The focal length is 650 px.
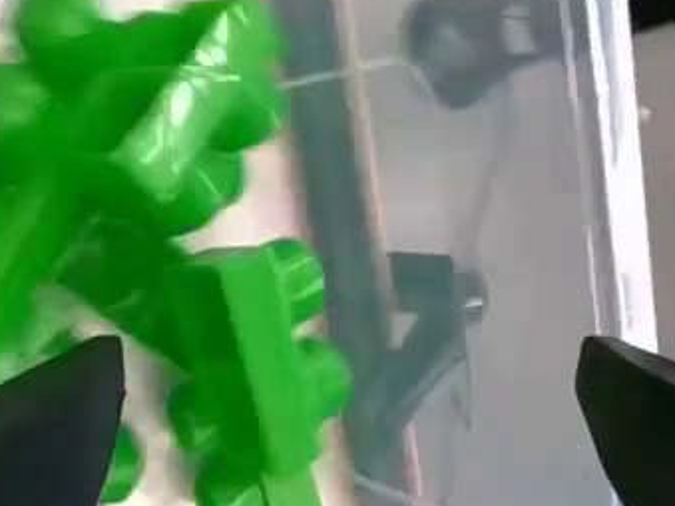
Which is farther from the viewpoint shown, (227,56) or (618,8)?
(227,56)

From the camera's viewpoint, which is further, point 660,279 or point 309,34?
point 660,279

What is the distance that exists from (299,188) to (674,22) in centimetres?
98.0

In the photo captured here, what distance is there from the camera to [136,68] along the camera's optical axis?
0.520 ft

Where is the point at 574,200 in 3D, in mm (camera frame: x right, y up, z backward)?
(52, 12, -148)

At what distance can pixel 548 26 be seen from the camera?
5.62 inches

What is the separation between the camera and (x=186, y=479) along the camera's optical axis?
0.794 feet

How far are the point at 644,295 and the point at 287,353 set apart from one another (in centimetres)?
9.1

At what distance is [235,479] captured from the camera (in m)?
0.21

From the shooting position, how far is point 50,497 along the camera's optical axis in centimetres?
7.8

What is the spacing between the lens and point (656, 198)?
1.82m

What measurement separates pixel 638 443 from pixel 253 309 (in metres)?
0.11

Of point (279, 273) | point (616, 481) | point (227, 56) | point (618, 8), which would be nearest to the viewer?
point (616, 481)

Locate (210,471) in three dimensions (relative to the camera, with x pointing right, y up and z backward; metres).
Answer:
(-0.043, -0.073, -0.211)

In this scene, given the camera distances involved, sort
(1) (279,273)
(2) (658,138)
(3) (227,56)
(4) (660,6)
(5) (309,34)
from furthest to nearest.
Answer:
(2) (658,138), (4) (660,6), (5) (309,34), (1) (279,273), (3) (227,56)

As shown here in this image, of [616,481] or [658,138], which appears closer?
[616,481]

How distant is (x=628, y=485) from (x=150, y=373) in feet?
0.56

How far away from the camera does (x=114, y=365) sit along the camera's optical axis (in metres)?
0.10

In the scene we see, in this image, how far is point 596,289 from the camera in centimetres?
14.7

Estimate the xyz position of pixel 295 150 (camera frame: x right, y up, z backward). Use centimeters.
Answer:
(-1.8, 4.1, -26.1)

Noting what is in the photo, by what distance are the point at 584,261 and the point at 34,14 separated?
15.0 centimetres

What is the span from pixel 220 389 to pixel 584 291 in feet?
0.33

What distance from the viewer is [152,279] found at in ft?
0.59
